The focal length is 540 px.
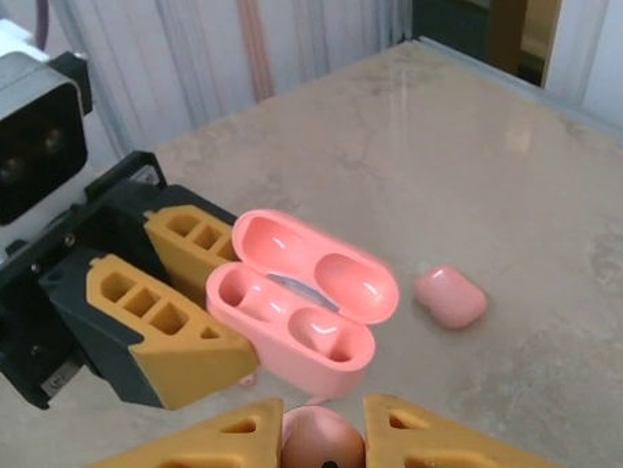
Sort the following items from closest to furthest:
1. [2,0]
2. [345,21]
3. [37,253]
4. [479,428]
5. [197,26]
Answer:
[37,253], [479,428], [2,0], [197,26], [345,21]

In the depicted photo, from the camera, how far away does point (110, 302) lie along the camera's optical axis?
7.26 inches

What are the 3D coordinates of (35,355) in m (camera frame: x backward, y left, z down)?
(-0.208, 0.105, 0.046)

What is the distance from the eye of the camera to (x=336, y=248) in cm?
17.3

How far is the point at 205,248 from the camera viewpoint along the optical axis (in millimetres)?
212

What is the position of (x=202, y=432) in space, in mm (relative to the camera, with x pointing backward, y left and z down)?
(-78, 16, 29)

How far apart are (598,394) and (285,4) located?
0.635 meters

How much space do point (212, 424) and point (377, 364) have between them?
367mm

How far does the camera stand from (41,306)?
0.668 feet

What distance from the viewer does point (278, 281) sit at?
18.5 cm

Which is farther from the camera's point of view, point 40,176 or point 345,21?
point 345,21

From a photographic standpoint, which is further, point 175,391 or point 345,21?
point 345,21

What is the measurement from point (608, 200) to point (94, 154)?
2.073 feet

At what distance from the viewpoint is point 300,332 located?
179mm

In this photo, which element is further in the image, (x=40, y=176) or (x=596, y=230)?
(x=596, y=230)

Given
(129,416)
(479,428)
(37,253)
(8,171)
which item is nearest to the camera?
(8,171)

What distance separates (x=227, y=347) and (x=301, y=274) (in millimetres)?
34

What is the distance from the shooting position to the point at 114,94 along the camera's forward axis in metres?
0.708

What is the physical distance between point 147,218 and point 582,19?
27.23 inches

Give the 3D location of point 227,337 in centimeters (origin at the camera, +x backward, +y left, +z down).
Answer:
(-18.0, 2.8, 3.4)

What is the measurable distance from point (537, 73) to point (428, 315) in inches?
19.97

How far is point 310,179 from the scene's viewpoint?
61.8cm

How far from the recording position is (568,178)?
0.570 metres
